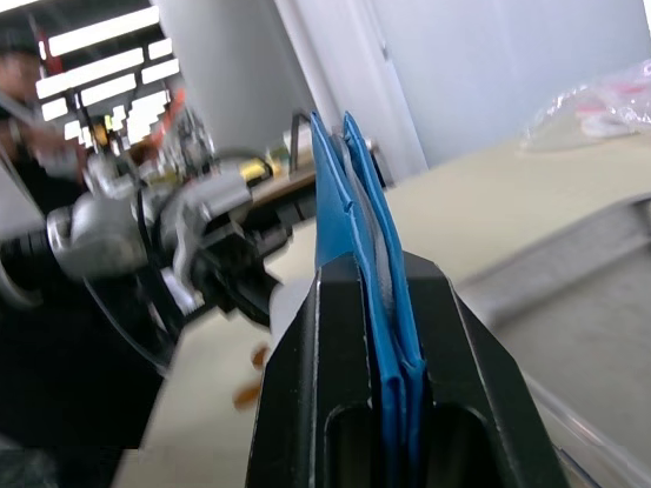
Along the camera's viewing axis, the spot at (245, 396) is 30.3 cm out.
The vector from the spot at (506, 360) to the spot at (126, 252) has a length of 33.4 cm.
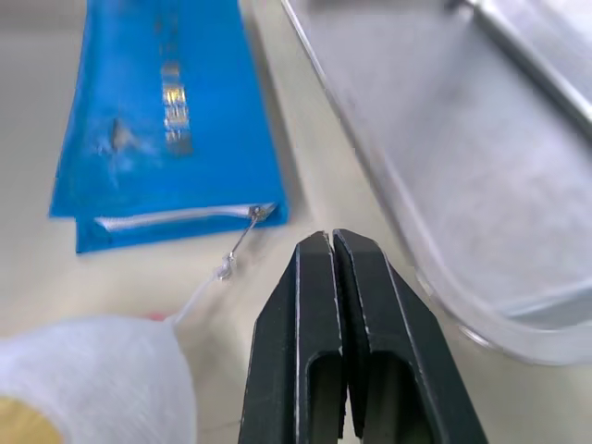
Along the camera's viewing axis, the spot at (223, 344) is 12.5 cm out.
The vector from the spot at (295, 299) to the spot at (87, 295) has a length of 9.7 cm.
